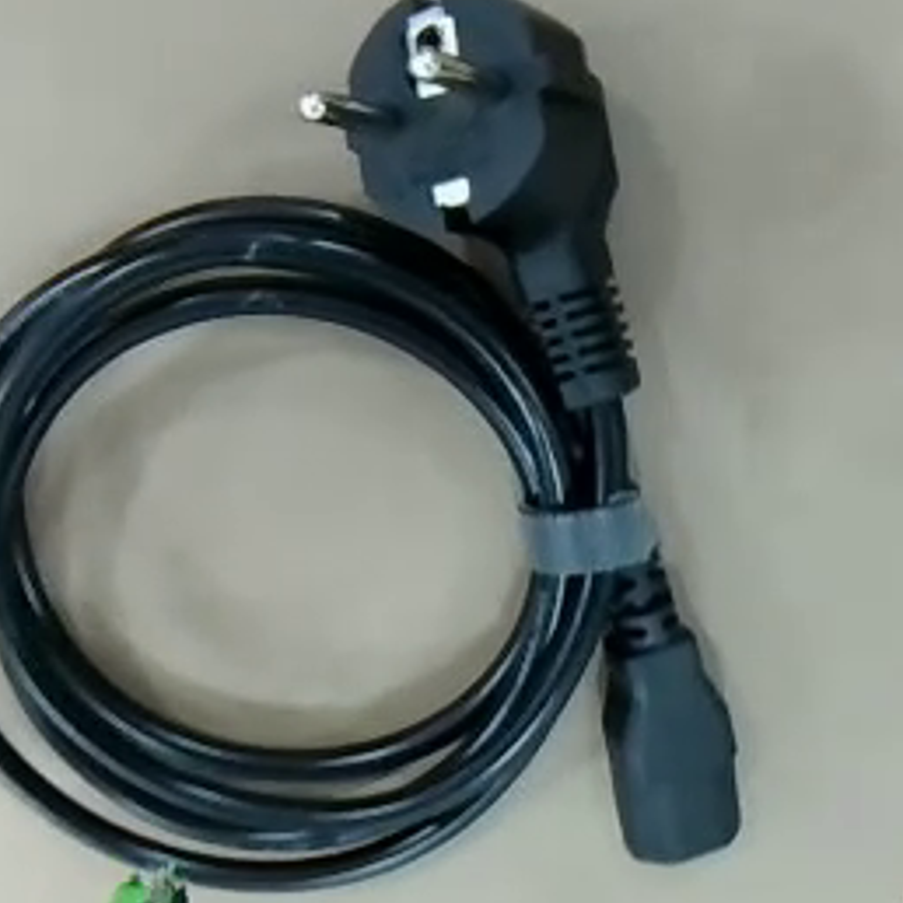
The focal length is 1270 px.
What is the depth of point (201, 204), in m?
0.204
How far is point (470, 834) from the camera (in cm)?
24.7
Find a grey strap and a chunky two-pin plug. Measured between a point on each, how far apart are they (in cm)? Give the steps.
Grey strap: at (607, 537), depth ≈ 20.6 cm
Chunky two-pin plug: at (474, 124), depth ≈ 17.2 cm
Gap in the image plane ≈ 6.1 cm
Depth gap = 20.6 - 17.2 = 3.4 cm
Straight-line distance = sqrt(gap in the image plane^2 + depth gap^2) = sqrt(6.1^2 + 3.4^2) = 7.0 cm
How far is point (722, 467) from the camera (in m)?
0.227
